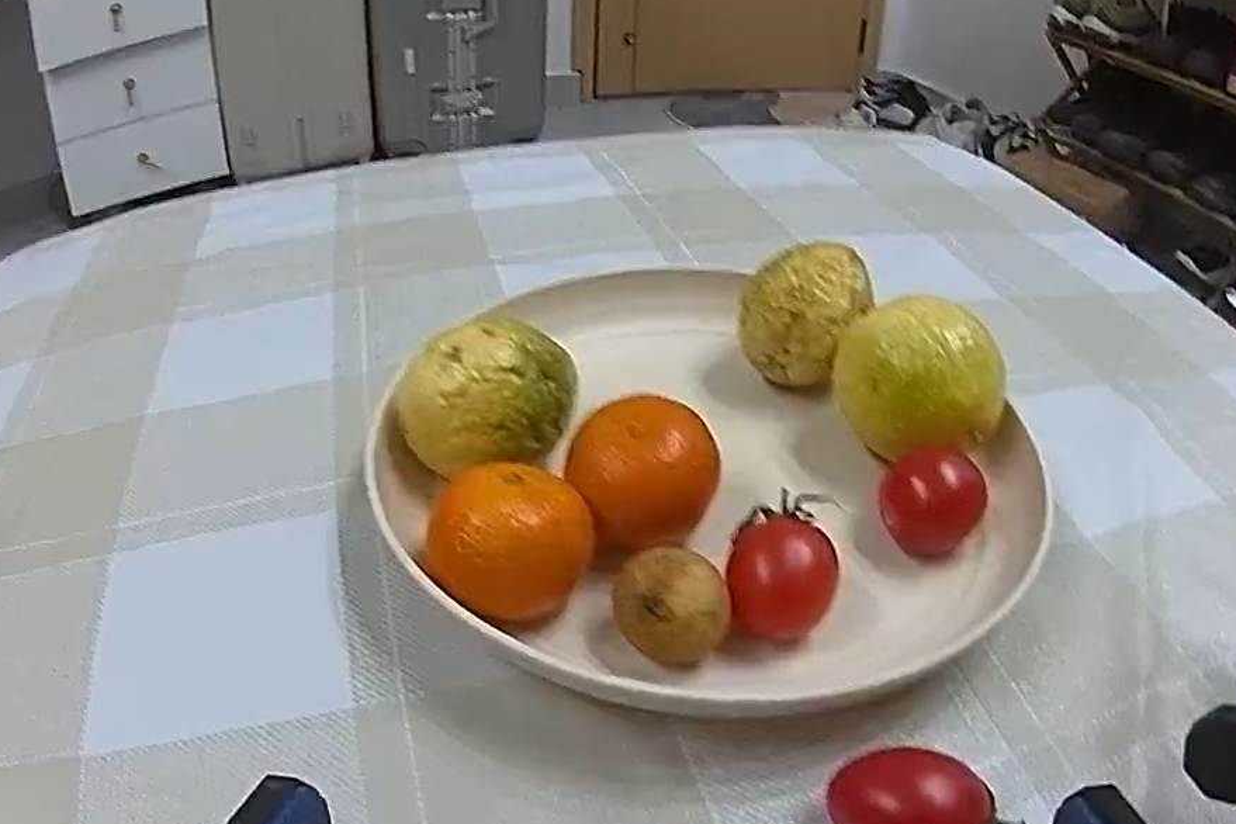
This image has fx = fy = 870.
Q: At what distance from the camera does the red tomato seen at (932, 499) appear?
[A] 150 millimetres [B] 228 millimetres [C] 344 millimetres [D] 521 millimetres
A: B
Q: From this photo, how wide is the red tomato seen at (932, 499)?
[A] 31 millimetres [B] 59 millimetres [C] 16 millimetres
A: A
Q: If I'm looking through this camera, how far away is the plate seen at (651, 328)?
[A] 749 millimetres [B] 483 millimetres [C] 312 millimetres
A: C
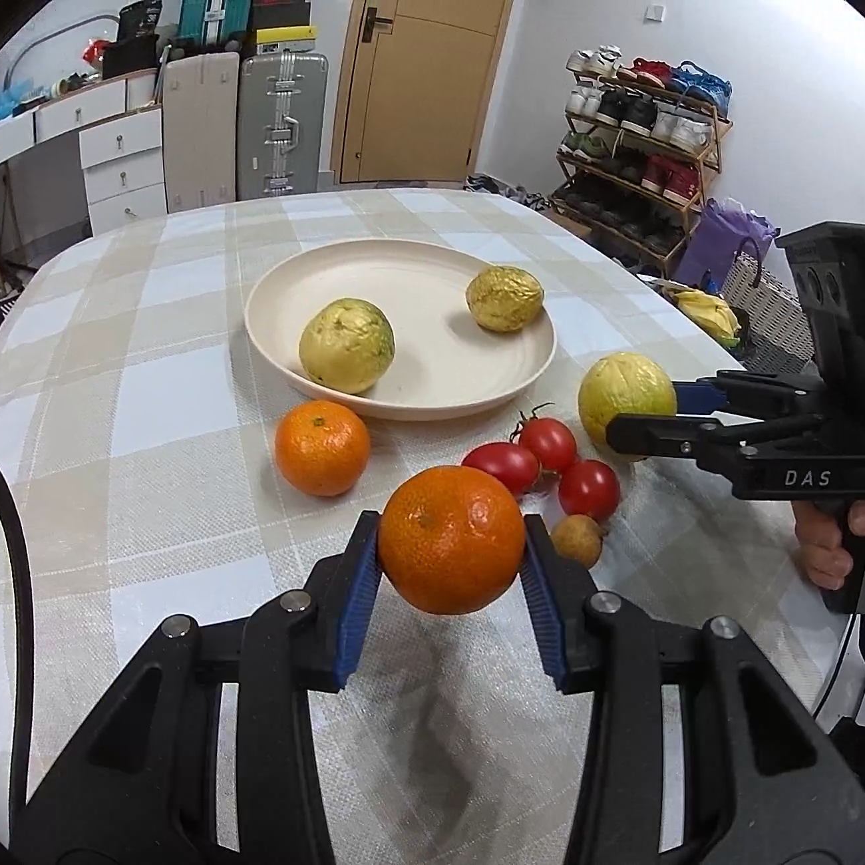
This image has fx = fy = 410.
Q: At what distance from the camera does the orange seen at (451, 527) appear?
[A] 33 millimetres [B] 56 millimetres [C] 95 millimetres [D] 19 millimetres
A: C
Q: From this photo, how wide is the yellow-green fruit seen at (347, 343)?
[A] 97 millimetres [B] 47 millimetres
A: B
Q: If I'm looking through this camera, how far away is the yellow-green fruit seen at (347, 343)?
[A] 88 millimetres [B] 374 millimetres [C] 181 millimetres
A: C
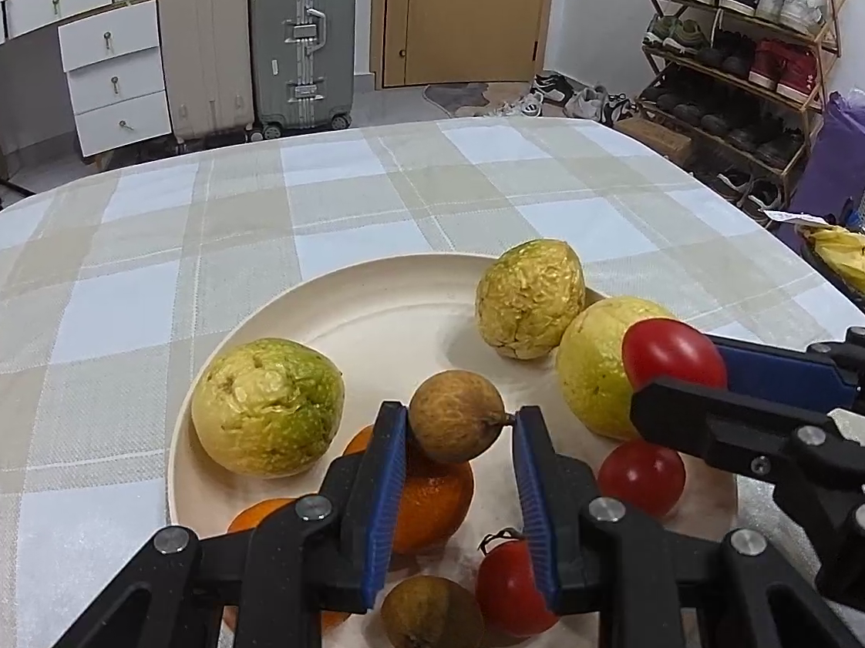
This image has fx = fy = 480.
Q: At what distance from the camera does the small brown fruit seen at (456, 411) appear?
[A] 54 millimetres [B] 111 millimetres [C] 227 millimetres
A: B
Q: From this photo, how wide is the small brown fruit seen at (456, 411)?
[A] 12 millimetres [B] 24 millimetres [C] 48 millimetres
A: B
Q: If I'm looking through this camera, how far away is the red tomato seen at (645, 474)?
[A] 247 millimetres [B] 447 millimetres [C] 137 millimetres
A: C
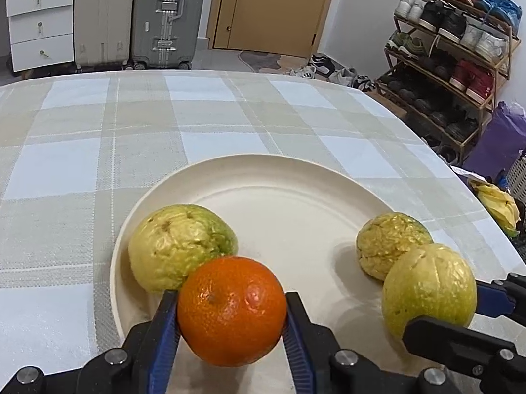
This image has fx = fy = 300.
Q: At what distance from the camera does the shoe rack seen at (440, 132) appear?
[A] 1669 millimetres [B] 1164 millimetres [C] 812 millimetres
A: B
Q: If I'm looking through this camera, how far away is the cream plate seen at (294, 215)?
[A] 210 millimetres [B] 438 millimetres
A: A
